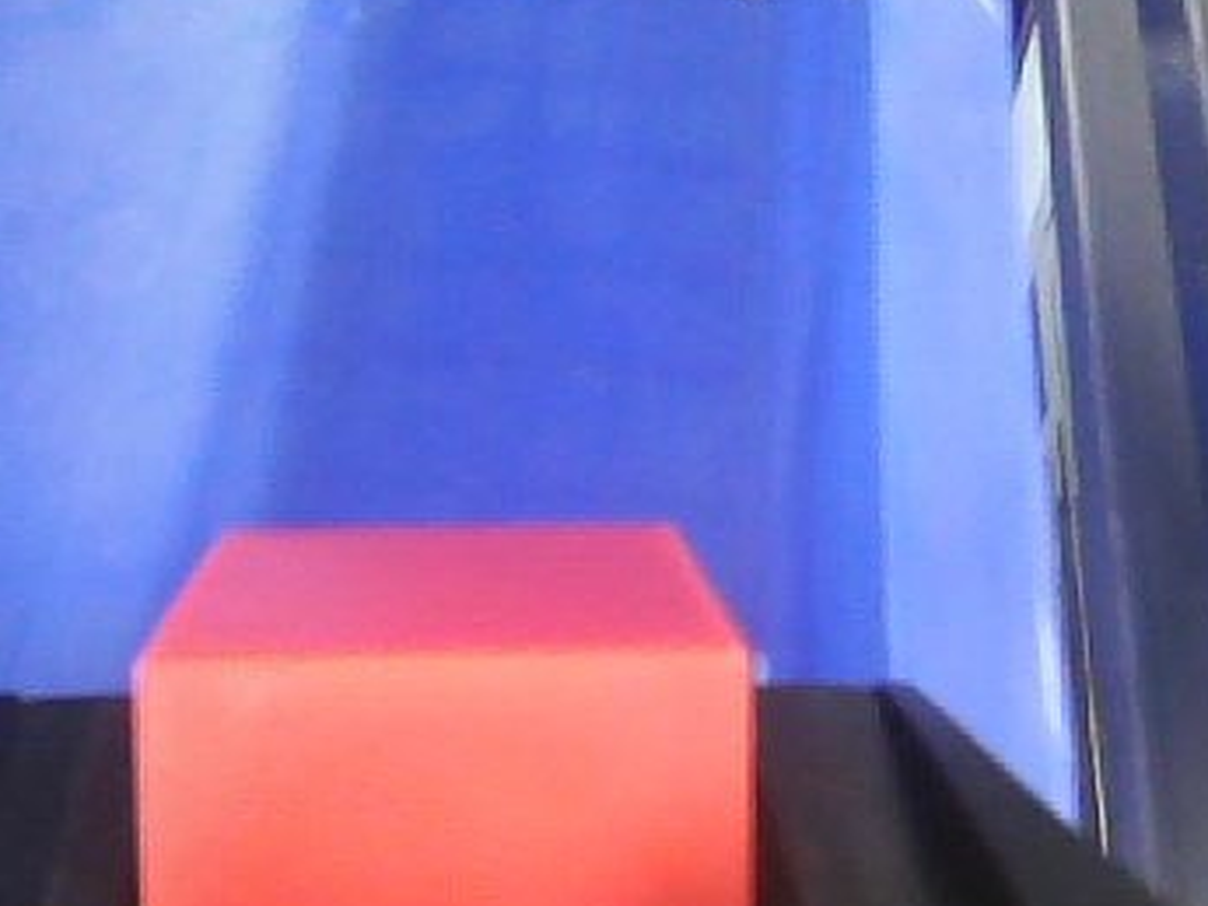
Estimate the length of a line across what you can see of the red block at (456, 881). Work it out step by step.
Real size ≈ 3.3 cm
Edges: (141, 881), (751, 881)
Size in pixels = 751 − 141 = 610 px
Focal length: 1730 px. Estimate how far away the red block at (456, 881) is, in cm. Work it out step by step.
Distance from the camera = focal length × real size / size in pixels = 1730 × 3.3 / 610 = 9.4 cm
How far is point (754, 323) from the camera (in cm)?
41.2
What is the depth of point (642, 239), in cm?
42.8
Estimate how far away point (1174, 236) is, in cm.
42.7
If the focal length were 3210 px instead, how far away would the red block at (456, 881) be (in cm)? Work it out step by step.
Distance from the camera = focal length × real size / size in pixels = 3210 × 3.3 / 610 = 17.4 cm
